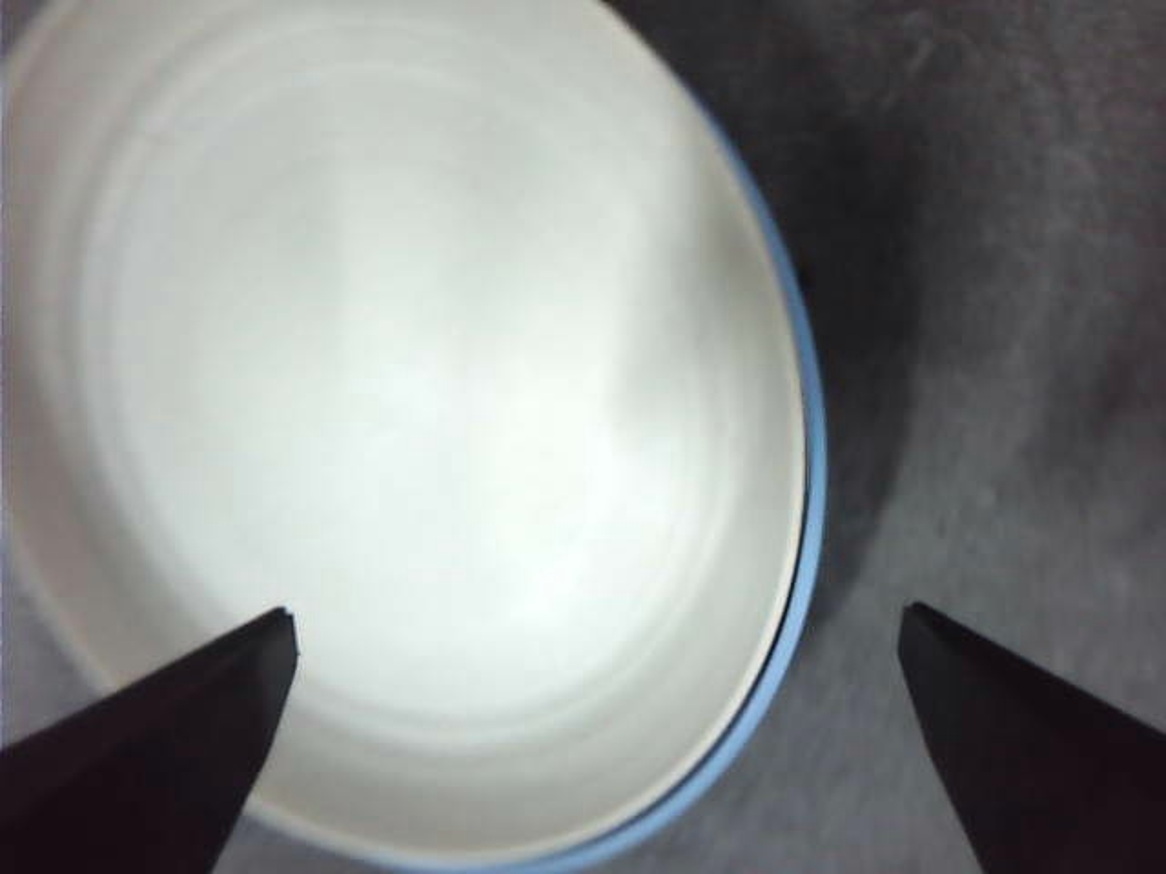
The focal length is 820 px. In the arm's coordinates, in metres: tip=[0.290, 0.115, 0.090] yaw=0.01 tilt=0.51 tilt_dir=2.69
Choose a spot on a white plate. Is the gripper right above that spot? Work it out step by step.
White plate: pixel (398, 345)
Spot straight below the gripper: (720, 540)
Gap right in the image ≈ -0.084 m
Gap up in the image ≈ 0.039 m
Image right, in the arm's axes = (cos(yaw), sin(yaw)) = (cos(0.01), sin(0.01)) = (1.000, 0.010)
Image up, in the arm's axes = (-sin(yaw), cos(yaw)) = (-0.010, 1.000)
Move = gap right · image right + gap up · image up = -0.084 · (1.000, 0.010) + 0.039 · (-0.010, 1.000) = (-0.084, 0.038) m
New position = tip + move = (0.290, 0.115) + (-0.084, 0.038) = (0.206, 0.153) m
Length of the move = √((-0.084)² + 0.038²) = 0.092 m
Lined up (within 0.02 m)? 0.092 ≥ 0.02, so no
